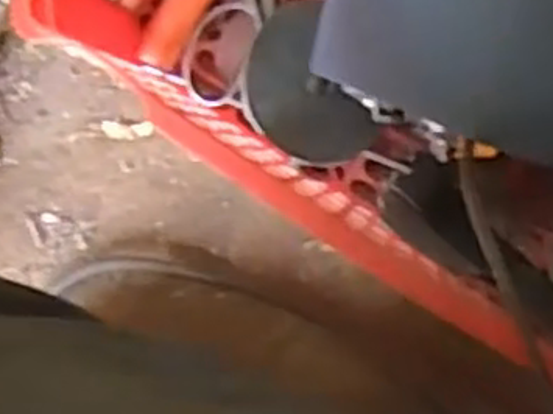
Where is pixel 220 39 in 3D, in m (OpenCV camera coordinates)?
(-0.033, -0.099, 0.609)

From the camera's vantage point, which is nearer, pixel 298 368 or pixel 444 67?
pixel 444 67

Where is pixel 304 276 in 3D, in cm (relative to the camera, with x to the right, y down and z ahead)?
(1.7, 4.1, 62.3)

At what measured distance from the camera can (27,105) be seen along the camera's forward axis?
2.045 feet

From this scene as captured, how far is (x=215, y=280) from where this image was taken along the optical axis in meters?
0.625

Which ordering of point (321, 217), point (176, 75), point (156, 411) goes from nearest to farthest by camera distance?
point (156, 411) < point (321, 217) < point (176, 75)

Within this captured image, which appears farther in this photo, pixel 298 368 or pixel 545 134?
pixel 298 368

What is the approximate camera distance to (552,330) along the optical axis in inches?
22.88

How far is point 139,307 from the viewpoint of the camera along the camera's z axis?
625 millimetres

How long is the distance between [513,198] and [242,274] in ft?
0.544

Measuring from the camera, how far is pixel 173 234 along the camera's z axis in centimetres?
62.3

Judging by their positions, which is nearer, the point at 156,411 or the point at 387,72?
the point at 156,411

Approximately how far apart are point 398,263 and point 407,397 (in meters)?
0.139

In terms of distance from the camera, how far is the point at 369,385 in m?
0.611

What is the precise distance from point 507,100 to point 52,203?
27.3cm

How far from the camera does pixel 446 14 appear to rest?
20.73 inches

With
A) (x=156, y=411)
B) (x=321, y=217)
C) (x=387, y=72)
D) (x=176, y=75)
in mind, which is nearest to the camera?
(x=156, y=411)

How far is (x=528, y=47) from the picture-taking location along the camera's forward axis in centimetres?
52.4

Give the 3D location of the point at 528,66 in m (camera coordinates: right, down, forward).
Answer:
(0.131, -0.073, 0.526)

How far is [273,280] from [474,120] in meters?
0.163

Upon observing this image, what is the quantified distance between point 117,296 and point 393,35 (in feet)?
0.745

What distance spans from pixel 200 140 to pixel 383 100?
0.116 metres

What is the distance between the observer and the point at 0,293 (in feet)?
0.925
